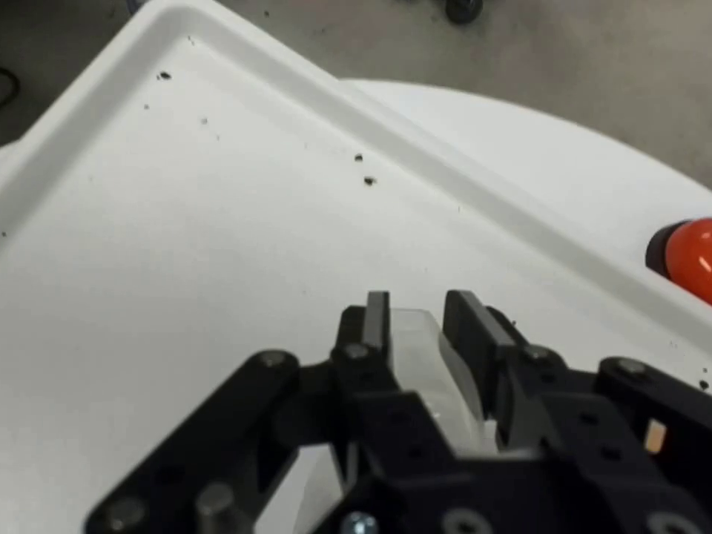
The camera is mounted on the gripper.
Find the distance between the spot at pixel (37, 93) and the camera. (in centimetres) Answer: 111.9 centimeters
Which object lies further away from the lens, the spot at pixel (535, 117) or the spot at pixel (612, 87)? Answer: The spot at pixel (612, 87)
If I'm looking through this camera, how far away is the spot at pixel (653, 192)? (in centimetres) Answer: 41.2 centimeters
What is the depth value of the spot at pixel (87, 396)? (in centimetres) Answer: 28.4 centimeters
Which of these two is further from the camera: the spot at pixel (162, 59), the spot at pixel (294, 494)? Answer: The spot at pixel (162, 59)
